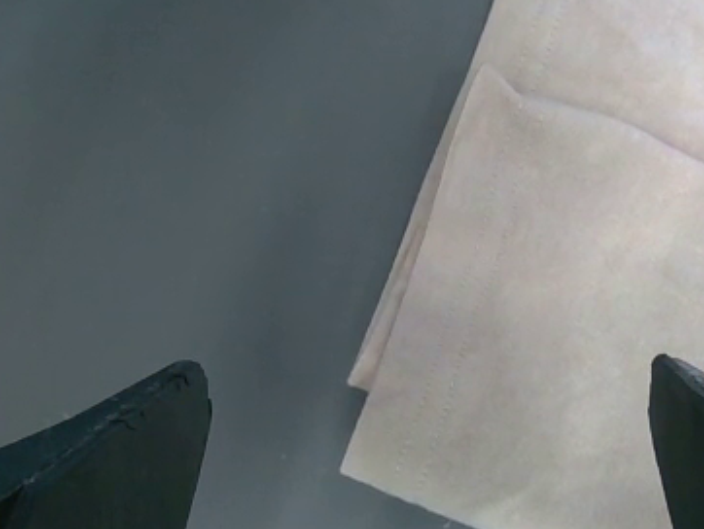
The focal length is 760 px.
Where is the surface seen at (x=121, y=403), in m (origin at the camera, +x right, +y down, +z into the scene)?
(-0.036, 0.022, 0.121)

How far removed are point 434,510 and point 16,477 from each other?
142mm

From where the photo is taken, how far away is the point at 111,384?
234 millimetres

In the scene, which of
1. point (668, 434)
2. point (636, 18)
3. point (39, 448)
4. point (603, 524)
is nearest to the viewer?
point (39, 448)

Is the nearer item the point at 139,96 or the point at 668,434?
the point at 668,434

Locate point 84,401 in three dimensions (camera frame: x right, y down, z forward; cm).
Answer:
(-8.0, 4.1, 23.4)

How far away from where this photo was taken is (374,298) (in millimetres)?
230

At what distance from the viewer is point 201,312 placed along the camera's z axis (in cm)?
23.5

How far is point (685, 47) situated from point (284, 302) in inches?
5.78

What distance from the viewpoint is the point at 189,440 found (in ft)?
0.46

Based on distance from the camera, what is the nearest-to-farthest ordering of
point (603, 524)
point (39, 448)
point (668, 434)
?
point (39, 448)
point (668, 434)
point (603, 524)

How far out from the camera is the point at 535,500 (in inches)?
8.25

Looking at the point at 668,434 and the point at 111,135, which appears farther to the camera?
the point at 111,135

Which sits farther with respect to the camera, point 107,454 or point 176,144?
point 176,144

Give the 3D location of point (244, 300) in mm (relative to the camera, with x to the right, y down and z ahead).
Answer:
(-32, 11, 234)

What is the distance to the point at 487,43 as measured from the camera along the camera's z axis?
236 millimetres

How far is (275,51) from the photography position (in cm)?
24.4

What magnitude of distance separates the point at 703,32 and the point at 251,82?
0.466 ft

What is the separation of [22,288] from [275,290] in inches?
3.07

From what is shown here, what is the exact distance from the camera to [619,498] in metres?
0.21

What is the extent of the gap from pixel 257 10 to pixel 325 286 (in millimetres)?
91

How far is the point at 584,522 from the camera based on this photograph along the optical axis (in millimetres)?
208

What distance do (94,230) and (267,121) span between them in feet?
0.21
